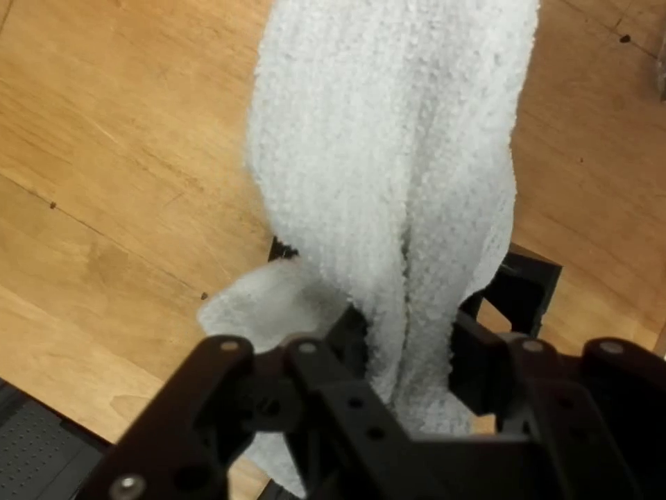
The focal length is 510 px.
[INFO] measured distance the surface at (445, 62) to the surface at (39, 328): 38.0 centimeters
[INFO] camera depth of the surface at (445, 62): 14.6 centimeters
[INFO] measured depth of the surface at (440, 335): 14.4 centimeters
[INFO] the surface at (89, 149) distance to camera: 36.9 centimeters
